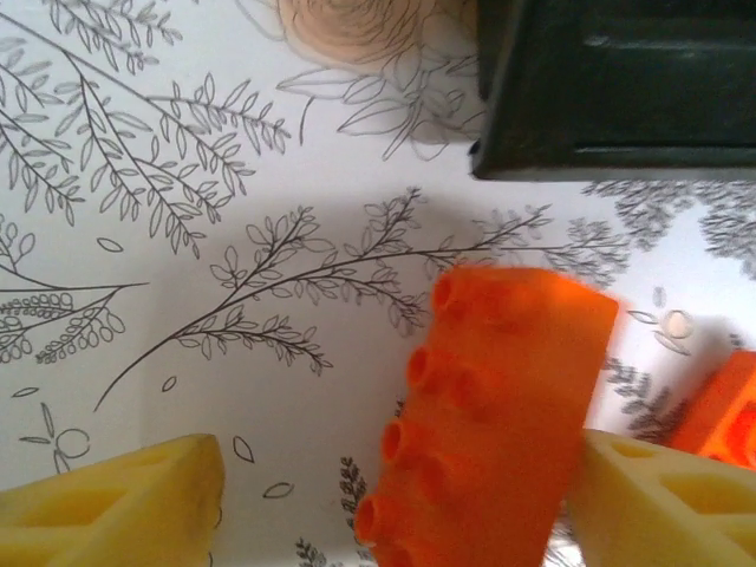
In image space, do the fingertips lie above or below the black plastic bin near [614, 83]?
In the 2D image, the fingertips are below the black plastic bin near [614, 83].

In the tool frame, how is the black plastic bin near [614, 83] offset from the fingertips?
Go 1.4 inches right, 2.7 inches up and 0.4 inches forward.

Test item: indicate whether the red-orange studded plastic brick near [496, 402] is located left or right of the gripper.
I'm going with right.

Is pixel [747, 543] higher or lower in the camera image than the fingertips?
Pixel [747, 543] is lower in the camera image.

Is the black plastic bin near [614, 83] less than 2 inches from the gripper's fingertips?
No

